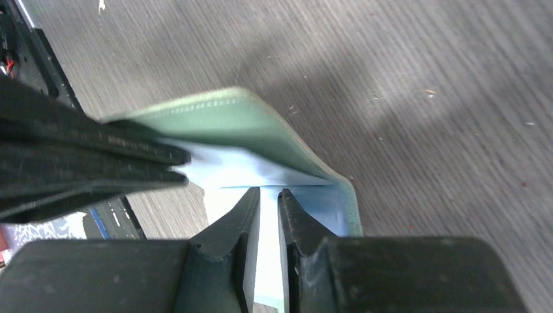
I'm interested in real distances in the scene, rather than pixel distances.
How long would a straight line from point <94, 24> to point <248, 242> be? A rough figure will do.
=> 0.24 m or so.
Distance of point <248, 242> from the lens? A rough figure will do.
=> Looks like 0.09 m.
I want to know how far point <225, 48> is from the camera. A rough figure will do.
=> The camera is 0.16 m from point <225, 48>.
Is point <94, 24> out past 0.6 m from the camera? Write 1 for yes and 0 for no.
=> 0
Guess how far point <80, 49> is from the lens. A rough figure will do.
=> Its depth is about 0.25 m.
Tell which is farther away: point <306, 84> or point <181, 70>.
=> That's point <181, 70>.
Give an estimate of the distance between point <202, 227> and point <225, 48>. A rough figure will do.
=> Around 0.13 m.
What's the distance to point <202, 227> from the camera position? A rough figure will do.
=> Roughly 0.21 m from the viewpoint.
